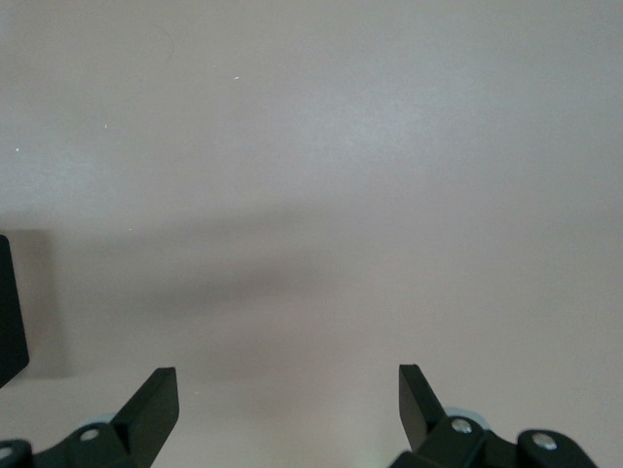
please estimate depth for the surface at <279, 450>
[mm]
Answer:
646
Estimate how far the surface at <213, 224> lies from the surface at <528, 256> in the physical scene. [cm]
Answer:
48.9
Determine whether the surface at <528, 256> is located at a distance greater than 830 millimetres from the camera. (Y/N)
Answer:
N
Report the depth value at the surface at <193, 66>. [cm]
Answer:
53.5
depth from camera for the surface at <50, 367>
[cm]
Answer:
61.8
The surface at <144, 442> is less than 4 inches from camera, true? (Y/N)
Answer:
N
